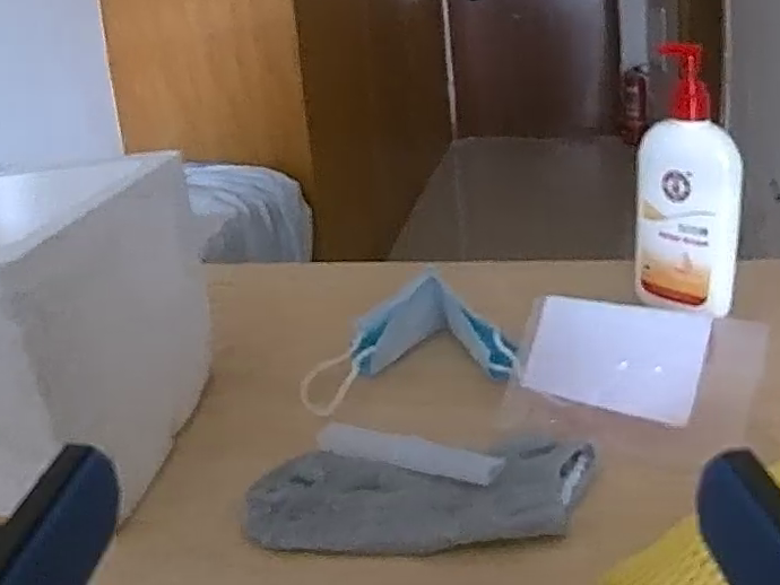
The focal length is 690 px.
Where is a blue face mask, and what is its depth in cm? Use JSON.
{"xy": [415, 329], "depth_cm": 48.2}
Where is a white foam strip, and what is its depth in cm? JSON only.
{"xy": [406, 454], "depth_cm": 36.1}
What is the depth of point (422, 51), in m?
3.257
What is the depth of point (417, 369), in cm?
45.9
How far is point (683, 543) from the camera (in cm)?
25.4
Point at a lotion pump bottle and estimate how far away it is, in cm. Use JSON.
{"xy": [687, 209], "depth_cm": 44.8}
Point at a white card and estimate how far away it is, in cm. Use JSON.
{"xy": [622, 359], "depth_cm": 36.8}
